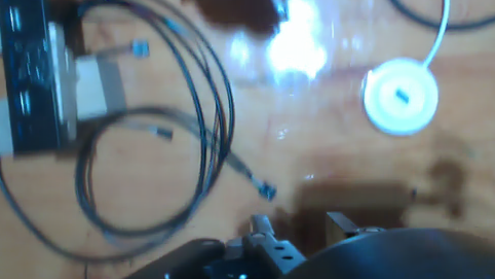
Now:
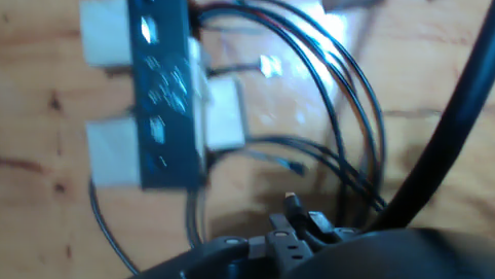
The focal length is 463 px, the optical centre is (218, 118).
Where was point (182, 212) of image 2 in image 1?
[73, 178]
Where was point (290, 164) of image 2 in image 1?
[158, 130]
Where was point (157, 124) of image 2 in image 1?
[25, 98]
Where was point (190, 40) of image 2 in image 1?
[50, 26]
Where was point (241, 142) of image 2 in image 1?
[105, 111]
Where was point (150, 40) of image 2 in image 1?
[16, 28]
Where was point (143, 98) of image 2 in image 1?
[12, 77]
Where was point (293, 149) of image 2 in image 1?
[162, 118]
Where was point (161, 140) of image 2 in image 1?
[28, 112]
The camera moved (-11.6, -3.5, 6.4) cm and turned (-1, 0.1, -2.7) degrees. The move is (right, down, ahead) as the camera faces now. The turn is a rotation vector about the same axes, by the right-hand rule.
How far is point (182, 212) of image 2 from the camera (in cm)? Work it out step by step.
In image 1: (73, 178)
Lens distortion: small
With the camera's turn undone = (73, 178) rotated by (1, -0.1, 2.7) degrees = (70, 163)
Shift in x = 70 − 182 = -112 px
Pixels from centre = 70 − 218 = -148 px
Depth = (focal length × move right − pixels from centre × move ahead) ÷ shift = (463 × (-11.6) − (-148) × 6.4) ÷ (-112) = (-5370.8 − (-947.2)) ÷ (-112) = -4423.6 ÷ (-112) = 39.5 cm
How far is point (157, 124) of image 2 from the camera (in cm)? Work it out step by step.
In image 1: (25, 98)
Lens distortion: small
With the camera's turn undone = (25, 98) rotated by (1, -0.1, 2.7) degrees = (25, 81)
Shift in x = 25 − 157 = -132 px
Pixels from centre = 25 − 218 = -193 px
Depth = (focal length × move right − pixels from centre × move ahead) ÷ shift = (463 × (-11.6) − (-193) × 6.4) ÷ (-132) = (-5370.8 − (-1235.2)) ÷ (-132) = -4135.6 ÷ (-132) = 31.3 cm
